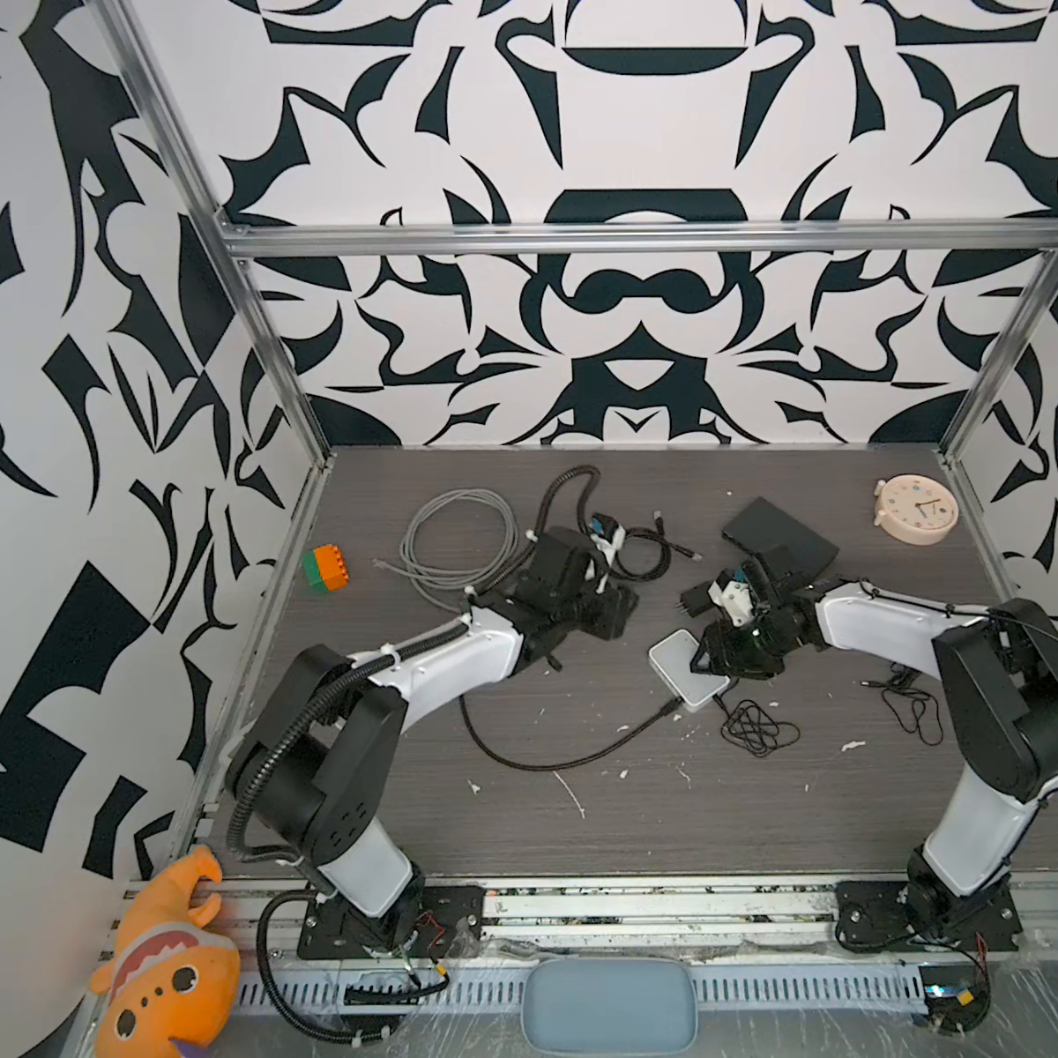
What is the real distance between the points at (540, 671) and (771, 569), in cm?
36.9
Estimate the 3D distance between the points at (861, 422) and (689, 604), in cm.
53.0
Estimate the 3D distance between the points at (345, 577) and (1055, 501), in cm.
109.6
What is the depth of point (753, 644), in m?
0.835
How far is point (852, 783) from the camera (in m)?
0.859
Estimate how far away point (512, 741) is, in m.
0.891
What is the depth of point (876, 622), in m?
0.631
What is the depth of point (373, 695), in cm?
47.1
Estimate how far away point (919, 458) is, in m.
1.267
